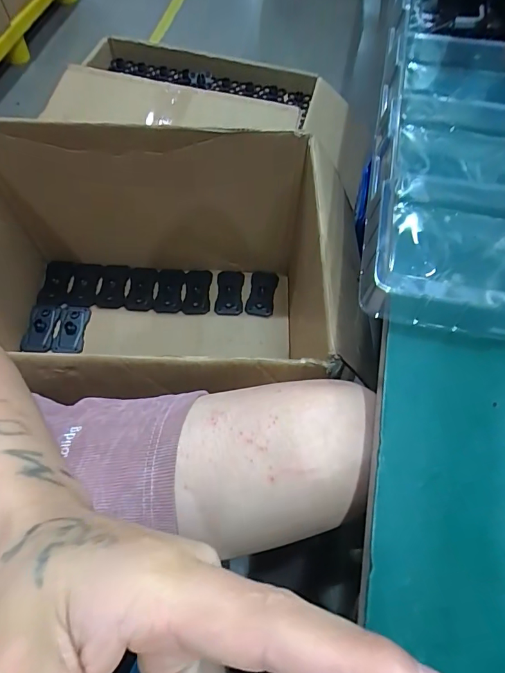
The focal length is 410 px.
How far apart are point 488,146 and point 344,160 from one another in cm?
69.5

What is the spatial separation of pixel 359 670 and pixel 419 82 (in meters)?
0.511

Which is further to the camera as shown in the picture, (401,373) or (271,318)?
(271,318)

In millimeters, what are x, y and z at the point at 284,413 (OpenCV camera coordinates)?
(21, 52, 277)

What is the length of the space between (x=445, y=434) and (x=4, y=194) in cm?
85.3

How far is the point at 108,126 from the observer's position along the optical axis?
63.9 centimetres

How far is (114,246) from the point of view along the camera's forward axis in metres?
0.894

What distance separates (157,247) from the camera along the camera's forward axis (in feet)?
2.876

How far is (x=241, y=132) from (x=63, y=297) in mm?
524

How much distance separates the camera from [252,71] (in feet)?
3.558

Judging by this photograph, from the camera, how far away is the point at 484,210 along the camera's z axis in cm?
31.6

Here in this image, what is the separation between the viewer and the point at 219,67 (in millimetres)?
1111

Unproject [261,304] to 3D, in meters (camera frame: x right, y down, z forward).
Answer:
(0.019, -0.070, 0.902)

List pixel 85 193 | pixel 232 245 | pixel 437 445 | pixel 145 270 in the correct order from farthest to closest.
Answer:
pixel 145 270, pixel 232 245, pixel 85 193, pixel 437 445

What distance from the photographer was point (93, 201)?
0.790 metres

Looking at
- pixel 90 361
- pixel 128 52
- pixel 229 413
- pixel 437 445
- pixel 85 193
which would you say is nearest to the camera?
pixel 437 445

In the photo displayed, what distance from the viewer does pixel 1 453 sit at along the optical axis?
0.594ft

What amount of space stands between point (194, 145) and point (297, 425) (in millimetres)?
568

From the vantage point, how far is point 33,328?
84.4 cm

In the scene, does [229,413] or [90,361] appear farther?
[90,361]

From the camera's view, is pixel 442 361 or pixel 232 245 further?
pixel 232 245

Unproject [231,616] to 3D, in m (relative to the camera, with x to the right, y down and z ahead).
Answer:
(-0.005, 0.069, 0.100)

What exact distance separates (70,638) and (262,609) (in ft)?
0.175
